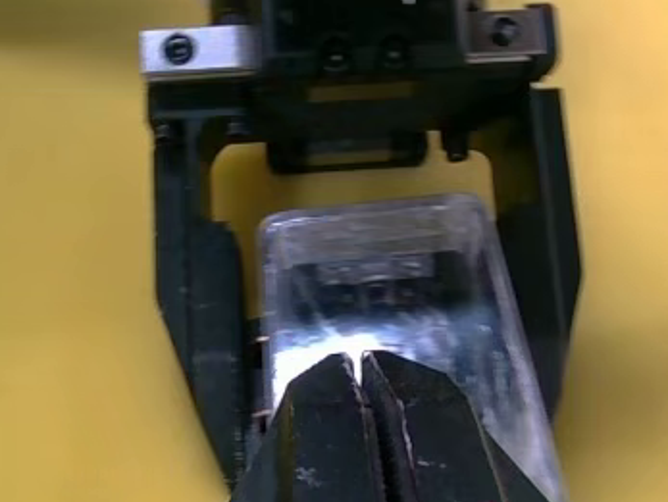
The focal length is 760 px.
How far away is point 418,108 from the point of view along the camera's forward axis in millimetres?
148

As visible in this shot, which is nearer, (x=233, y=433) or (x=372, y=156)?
(x=233, y=433)

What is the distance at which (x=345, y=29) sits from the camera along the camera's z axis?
5.20 inches

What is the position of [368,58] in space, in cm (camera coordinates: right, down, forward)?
(0.6, -3.3, 13.2)

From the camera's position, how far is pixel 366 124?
15.3 centimetres

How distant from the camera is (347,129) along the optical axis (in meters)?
0.156

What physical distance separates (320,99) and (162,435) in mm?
71

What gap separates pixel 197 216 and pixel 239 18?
0.129 feet

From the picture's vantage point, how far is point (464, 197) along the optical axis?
0.469 ft

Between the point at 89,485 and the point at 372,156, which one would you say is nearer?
the point at 89,485

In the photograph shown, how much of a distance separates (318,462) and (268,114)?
3.58 inches

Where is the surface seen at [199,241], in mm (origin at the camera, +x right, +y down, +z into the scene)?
(-25, -2, 138)

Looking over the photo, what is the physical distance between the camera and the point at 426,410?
7.5 cm

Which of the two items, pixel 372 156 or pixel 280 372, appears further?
pixel 372 156

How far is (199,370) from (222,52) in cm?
5.6

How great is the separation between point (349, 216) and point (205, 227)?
2.7 cm

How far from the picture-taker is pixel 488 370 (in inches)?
5.00

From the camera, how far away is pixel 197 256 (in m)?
0.137

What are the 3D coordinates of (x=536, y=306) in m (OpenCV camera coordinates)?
(0.036, 0.010, 0.136)

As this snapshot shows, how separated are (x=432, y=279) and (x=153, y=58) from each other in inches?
2.48

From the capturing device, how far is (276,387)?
0.415 ft
